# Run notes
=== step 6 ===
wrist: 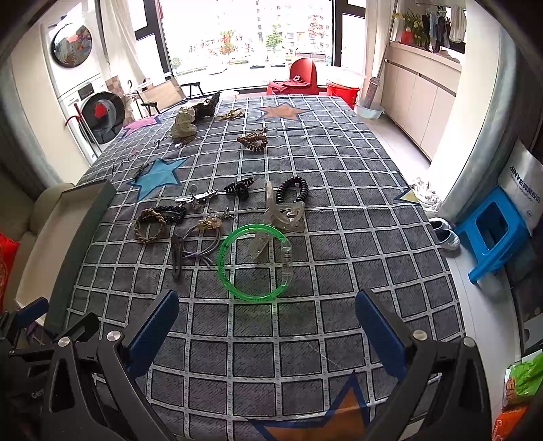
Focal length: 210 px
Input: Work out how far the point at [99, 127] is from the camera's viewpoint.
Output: 1.252 metres
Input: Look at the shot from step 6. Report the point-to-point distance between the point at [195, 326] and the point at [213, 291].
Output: 0.042 metres
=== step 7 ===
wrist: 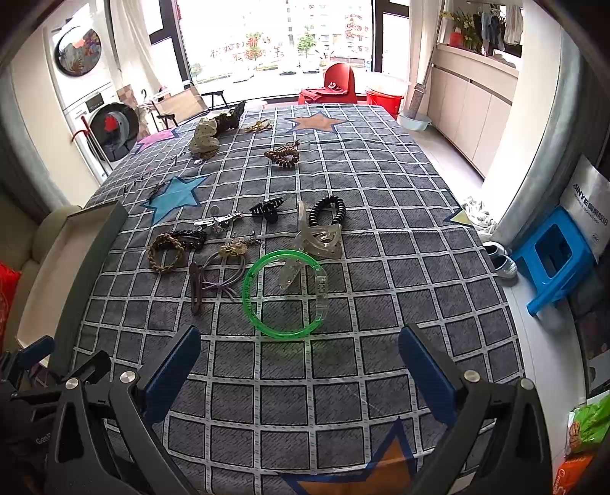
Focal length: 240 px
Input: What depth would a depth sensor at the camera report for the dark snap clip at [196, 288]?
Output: 0.230 metres
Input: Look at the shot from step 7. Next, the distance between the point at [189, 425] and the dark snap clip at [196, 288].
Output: 0.140 metres
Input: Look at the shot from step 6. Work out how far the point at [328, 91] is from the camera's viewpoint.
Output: 1.575 metres
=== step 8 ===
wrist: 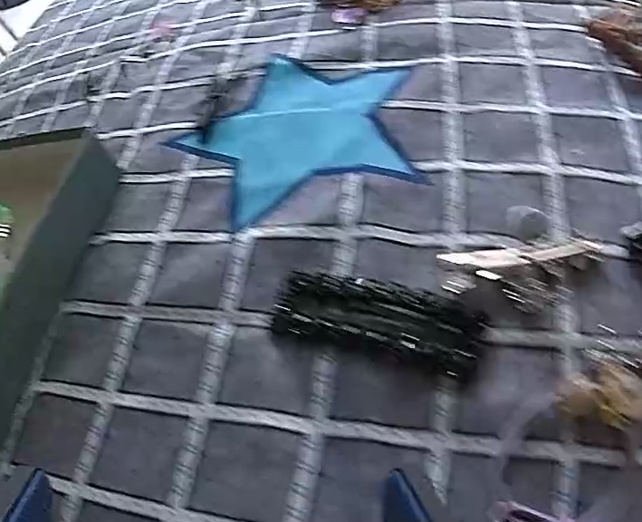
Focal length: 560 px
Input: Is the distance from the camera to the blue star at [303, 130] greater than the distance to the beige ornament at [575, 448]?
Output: Yes
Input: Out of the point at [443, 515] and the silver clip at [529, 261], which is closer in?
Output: The point at [443, 515]
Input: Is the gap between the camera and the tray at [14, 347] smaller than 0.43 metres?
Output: Yes
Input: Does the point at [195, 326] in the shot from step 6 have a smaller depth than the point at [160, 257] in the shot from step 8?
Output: Yes
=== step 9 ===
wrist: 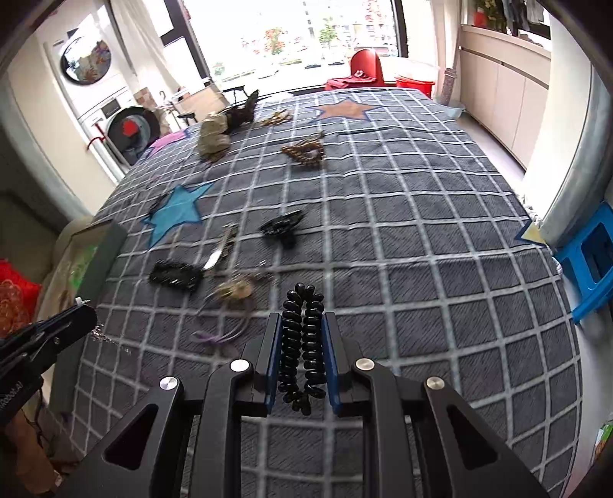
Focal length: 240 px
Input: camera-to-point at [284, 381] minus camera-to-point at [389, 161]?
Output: -0.148 metres
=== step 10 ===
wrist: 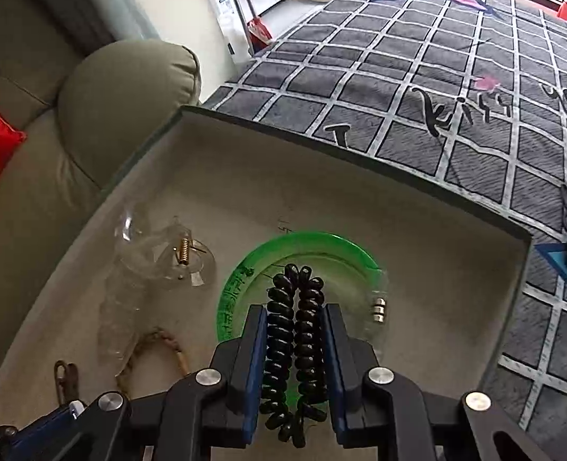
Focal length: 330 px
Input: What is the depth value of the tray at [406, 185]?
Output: 0.133 metres
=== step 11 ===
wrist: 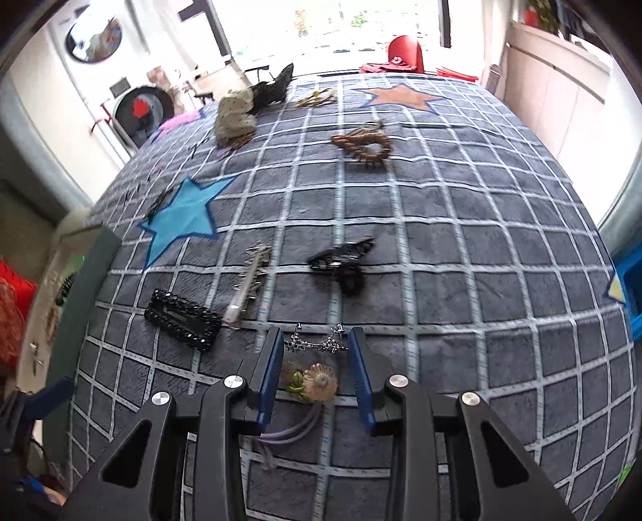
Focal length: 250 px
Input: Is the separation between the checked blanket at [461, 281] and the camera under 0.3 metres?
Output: Yes
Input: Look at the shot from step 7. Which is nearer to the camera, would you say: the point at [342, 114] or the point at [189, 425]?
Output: The point at [189, 425]
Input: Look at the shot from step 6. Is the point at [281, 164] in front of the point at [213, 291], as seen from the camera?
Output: No
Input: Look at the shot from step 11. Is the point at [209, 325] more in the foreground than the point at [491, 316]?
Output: No
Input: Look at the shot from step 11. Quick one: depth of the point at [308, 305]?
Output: 0.147 metres
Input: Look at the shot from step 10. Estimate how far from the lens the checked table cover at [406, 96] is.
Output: 0.203 metres
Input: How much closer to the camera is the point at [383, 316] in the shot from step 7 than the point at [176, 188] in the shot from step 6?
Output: 0.114 metres
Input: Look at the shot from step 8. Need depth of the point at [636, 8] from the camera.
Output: 0.281 metres
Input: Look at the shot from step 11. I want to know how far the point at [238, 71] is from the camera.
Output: 1.249 metres
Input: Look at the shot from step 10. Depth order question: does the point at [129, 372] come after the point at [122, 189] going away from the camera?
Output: No
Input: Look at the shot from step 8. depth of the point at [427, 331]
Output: 0.188 metres
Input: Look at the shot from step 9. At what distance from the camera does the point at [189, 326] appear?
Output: 0.183 metres
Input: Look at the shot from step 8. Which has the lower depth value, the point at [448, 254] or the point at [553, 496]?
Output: The point at [553, 496]
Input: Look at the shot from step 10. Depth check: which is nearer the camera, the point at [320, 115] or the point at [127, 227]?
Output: The point at [127, 227]
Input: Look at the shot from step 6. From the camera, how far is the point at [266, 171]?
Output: 0.320 metres
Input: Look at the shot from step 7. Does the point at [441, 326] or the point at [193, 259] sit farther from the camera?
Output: The point at [193, 259]
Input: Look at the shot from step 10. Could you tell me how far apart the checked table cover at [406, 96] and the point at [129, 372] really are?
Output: 0.243 metres
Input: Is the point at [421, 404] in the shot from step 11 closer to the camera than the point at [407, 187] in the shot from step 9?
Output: Yes
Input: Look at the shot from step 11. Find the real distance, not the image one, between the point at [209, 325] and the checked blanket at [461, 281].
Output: 0.162 metres
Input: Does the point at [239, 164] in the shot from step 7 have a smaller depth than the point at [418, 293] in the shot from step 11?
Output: No
